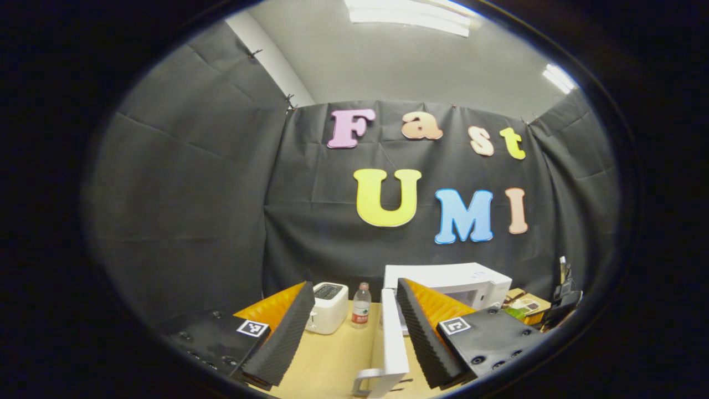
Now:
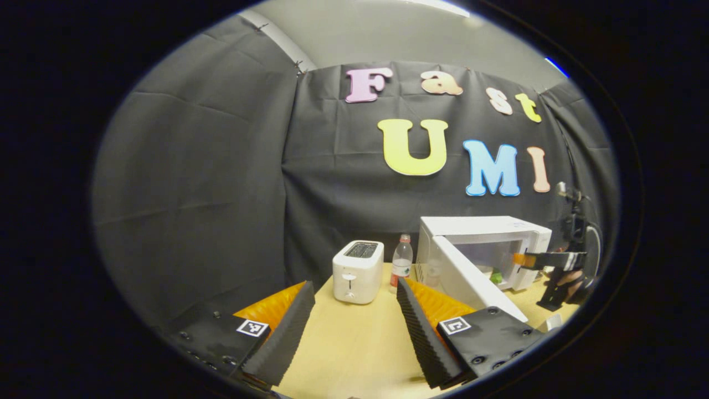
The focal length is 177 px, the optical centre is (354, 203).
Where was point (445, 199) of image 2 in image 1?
[413, 247]
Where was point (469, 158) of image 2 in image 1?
[441, 208]
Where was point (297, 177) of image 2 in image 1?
[277, 219]
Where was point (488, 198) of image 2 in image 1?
[458, 245]
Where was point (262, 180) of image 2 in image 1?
[245, 221]
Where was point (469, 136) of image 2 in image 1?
[443, 184]
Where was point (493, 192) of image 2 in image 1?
[463, 239]
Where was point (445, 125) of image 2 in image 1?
[419, 175]
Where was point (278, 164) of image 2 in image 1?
[261, 205]
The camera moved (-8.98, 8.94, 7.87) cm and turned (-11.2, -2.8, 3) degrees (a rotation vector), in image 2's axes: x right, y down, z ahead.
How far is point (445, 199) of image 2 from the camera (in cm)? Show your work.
Same point in image 1: (413, 247)
Lens distortion: too large to triangulate
Depth by eye ≈ 76.9 cm
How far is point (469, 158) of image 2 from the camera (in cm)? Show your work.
Same point in image 1: (441, 208)
Lens distortion: too large to triangulate
Depth by eye ≈ 73.5 cm
